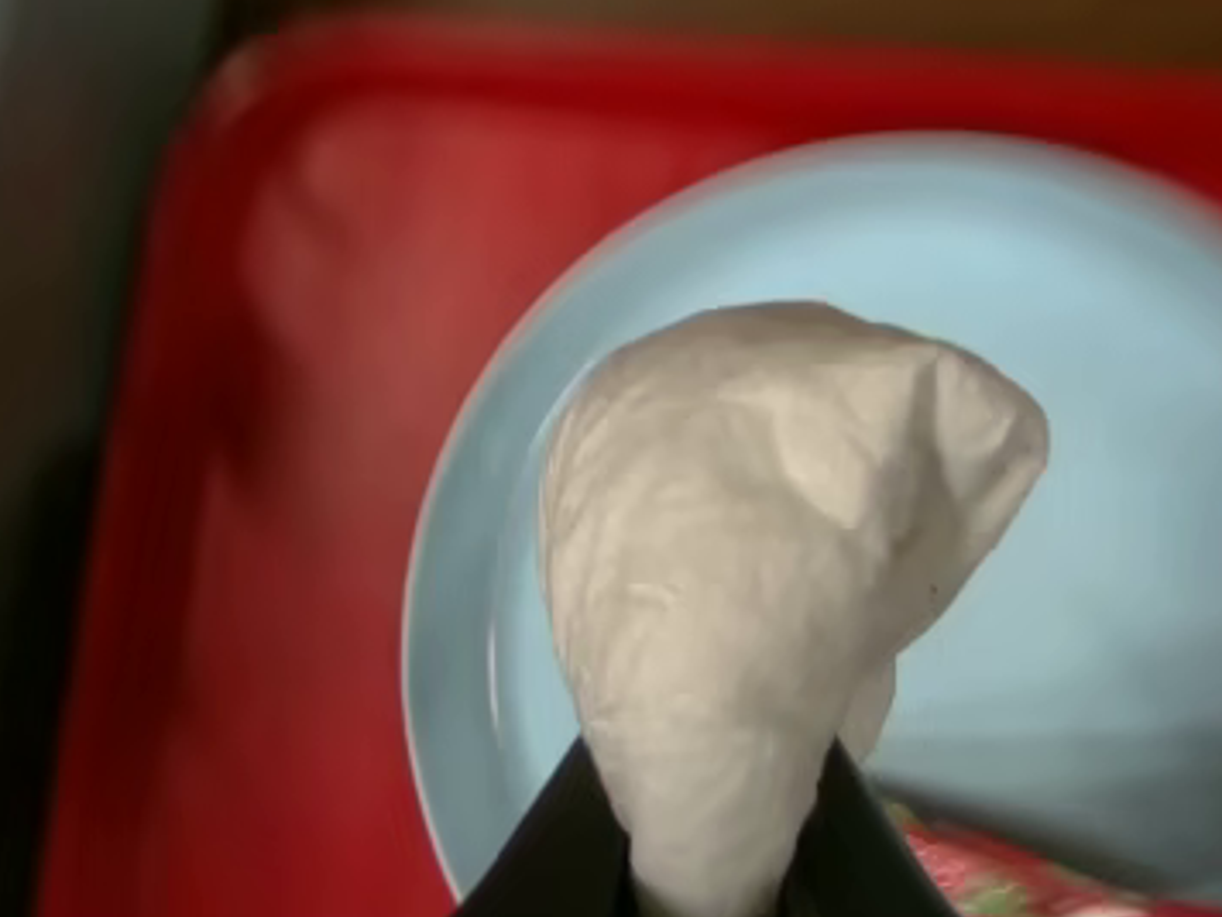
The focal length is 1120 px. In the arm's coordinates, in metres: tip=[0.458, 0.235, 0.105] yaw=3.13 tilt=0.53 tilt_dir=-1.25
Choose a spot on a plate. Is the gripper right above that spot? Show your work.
Plate: at (1209, 702)
Spot straight below the gripper: (821, 559)
Error right in the image ≈ 0.063 m
Error up in the image ≈ -0.020 m
Image right, in the arm's axes = (cos(yaw), sin(yaw)) = (cos(3.13), sin(3.13)) = (-1.000, 0.012)
Image up, in the arm's axes = (-sin(yaw), cos(yaw)) = (-0.012, -1.000)
Move = error right · image right + error up · image up = 0.063 · (-1.000, 0.012) + (-0.020) · (-0.012, -1.000) = (-0.063, 0.021) m
Goal = tip + move = (0.458, 0.235) + (-0.063, 0.021) = (0.395, 0.256) m
Distance to move = √((-0.063)² + 0.021²) = 0.066 m
Lined up (within 0.02 m)? 0.066 ≥ 0.02, so no
